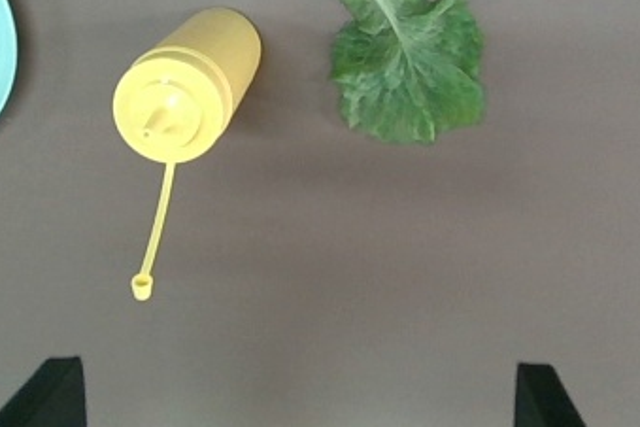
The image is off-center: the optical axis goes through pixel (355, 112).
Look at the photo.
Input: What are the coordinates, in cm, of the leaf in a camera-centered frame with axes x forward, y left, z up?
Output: (54.7, -4.0, 4.1)
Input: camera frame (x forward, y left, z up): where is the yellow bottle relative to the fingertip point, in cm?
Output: (23.1, 8.6, 6.7)
